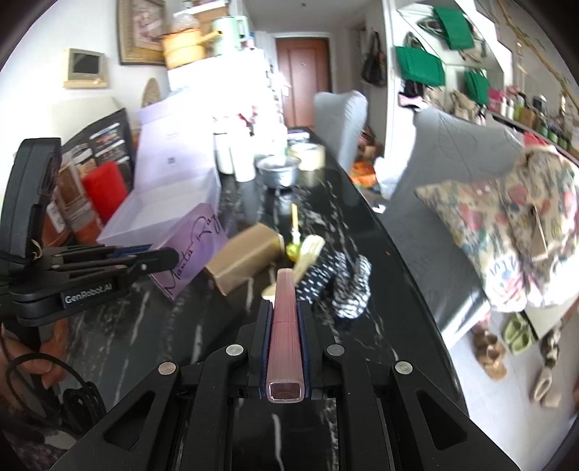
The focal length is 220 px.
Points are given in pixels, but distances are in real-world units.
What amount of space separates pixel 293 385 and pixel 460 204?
350 millimetres

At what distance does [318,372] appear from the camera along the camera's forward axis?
0.07m

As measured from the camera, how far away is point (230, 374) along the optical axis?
66mm

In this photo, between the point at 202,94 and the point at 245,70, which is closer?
the point at 202,94

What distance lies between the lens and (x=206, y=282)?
0.29 metres

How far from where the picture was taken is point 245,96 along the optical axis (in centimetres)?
93.3

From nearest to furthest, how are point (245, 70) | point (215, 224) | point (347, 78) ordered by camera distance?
point (215, 224) → point (245, 70) → point (347, 78)

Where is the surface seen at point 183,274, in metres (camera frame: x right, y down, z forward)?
(-0.096, 0.026, 0.197)

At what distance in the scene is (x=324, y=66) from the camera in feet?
9.30

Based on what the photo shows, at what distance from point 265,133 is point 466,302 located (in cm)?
62.4

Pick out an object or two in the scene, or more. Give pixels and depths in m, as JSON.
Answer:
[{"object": "long pink comb", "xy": [284, 326], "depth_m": 0.099}]

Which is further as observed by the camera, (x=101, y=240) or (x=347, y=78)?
(x=347, y=78)

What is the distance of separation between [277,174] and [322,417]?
41.0 cm

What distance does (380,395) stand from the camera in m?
0.06

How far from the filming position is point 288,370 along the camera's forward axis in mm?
70

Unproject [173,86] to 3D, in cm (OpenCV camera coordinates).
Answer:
(-58.1, -84.2, 83.3)

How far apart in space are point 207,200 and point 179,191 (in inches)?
8.03

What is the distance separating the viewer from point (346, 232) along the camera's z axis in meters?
0.34
